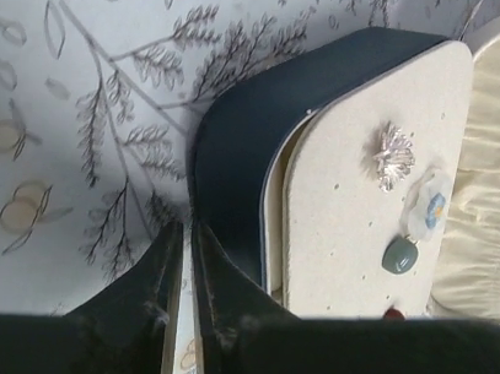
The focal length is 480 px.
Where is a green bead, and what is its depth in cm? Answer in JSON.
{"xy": [401, 256], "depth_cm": 18.5}
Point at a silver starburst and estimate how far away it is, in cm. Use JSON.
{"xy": [394, 161], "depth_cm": 16.0}
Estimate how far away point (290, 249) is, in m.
0.135
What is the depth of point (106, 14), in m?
0.110
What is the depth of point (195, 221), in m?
0.151
